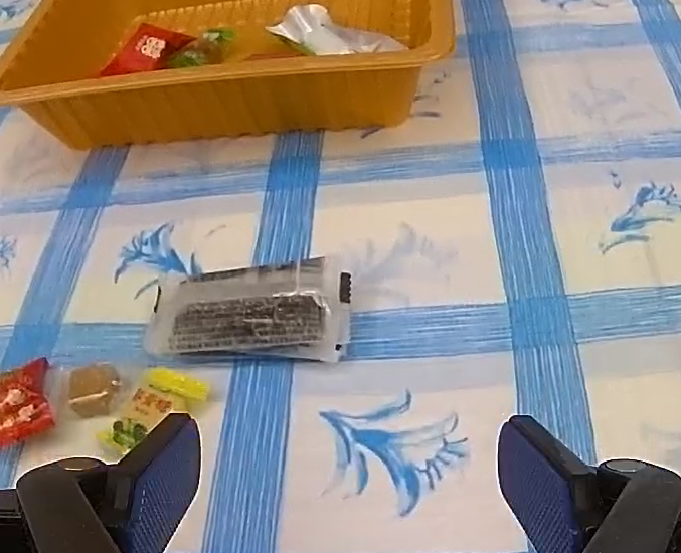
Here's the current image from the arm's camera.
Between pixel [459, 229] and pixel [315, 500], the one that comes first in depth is pixel [315, 500].
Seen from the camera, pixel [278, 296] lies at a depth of 31.1 centimetres.
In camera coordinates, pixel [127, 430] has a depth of 29.1 centimetres.
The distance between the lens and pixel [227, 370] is 31.5 centimetres.
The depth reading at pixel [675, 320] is 29.3 centimetres.
